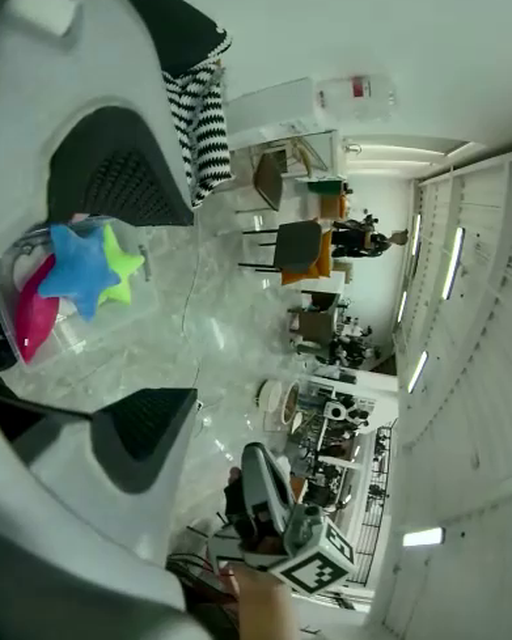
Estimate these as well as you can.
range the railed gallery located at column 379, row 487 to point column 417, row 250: 6.56 m
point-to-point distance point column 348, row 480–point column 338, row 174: 6.83 m
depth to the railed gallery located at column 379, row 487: 3.69 m
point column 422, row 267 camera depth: 4.19 m
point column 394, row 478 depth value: 3.00 m
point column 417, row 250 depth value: 4.19 m
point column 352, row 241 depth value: 2.87 m
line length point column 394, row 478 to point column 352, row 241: 4.98 m
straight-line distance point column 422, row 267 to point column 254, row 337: 5.15 m
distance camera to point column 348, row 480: 4.26 m
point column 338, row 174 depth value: 1.87 m
